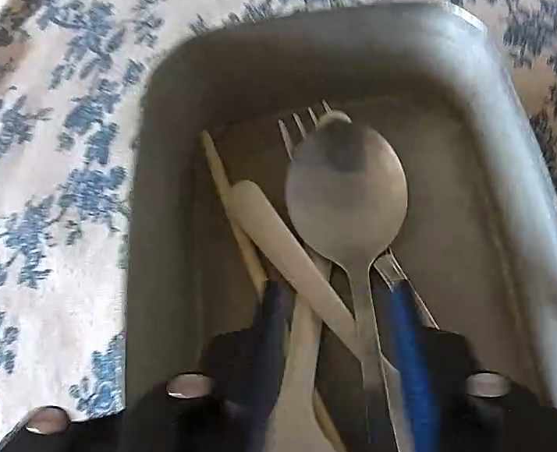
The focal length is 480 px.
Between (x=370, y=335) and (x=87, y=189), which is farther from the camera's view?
(x=87, y=189)

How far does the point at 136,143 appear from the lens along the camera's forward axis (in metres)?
0.15

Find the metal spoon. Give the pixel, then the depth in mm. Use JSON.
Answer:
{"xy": [352, 208], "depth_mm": 162}

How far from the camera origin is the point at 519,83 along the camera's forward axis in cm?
19.6

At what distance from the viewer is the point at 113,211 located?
8.15 inches

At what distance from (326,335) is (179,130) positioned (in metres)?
0.09

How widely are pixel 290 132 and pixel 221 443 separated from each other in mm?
134

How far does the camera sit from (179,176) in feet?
0.58

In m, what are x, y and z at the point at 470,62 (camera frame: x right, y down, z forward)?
(0.070, -0.060, 0.159)

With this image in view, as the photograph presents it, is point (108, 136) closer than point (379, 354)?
No

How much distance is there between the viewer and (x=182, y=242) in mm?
174

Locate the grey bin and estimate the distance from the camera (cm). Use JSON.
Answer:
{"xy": [529, 192], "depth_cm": 13.0}

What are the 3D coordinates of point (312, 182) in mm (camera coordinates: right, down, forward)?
(12, -15, 166)

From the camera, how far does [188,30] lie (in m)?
0.25

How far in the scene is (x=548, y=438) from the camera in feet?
0.21

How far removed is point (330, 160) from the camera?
16.5cm

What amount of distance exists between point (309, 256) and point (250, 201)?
0.098 ft

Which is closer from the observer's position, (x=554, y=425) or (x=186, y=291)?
(x=554, y=425)

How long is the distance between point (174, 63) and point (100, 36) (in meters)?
0.14
